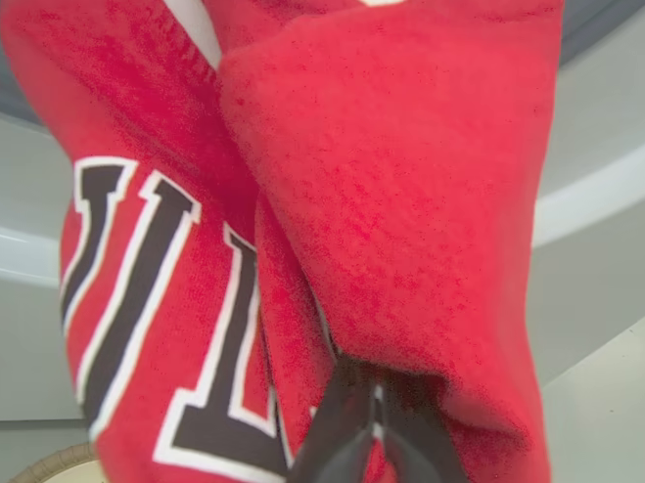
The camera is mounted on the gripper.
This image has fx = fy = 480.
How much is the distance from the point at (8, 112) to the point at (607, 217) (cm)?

25.4 cm

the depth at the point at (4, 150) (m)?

0.185 m

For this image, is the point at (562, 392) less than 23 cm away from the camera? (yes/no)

No

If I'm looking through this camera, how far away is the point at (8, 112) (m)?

0.174 m

